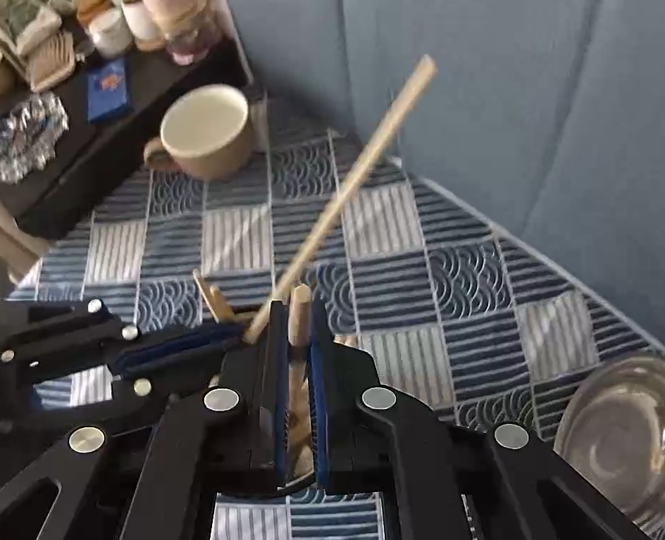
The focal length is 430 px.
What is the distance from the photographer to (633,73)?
18.1cm

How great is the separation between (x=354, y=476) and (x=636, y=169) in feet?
0.883

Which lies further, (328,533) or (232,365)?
(328,533)

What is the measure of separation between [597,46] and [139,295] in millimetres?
449

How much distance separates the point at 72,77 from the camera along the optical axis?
0.485 meters

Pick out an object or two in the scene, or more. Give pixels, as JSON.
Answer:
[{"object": "slanted stick", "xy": [346, 190]}]

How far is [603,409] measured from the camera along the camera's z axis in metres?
0.325

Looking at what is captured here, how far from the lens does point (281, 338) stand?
106 mm

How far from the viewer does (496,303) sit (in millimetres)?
384

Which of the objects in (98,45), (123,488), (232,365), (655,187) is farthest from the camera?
(98,45)

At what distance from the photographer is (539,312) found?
37.6 centimetres

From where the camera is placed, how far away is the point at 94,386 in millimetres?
383

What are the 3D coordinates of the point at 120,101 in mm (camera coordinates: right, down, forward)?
(-248, -193, 438)

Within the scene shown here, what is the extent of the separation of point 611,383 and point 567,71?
0.262 metres

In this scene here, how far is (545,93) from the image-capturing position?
243 millimetres

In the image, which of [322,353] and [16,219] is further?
[16,219]

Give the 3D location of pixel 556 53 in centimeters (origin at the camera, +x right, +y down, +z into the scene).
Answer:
(13.9, -12.2, 21.2)

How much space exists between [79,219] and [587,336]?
0.570 m
